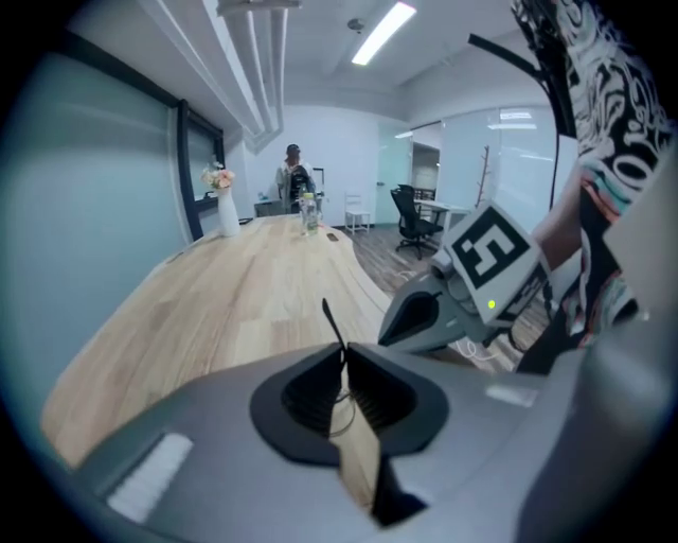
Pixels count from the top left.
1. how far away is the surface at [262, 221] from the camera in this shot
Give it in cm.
104.2 centimeters
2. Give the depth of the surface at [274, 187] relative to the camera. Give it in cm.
284.7 centimeters
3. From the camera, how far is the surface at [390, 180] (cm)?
346.4 centimeters
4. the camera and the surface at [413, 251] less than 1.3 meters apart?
No
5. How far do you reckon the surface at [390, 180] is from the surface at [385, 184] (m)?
0.165 meters
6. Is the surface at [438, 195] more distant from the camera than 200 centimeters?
Yes
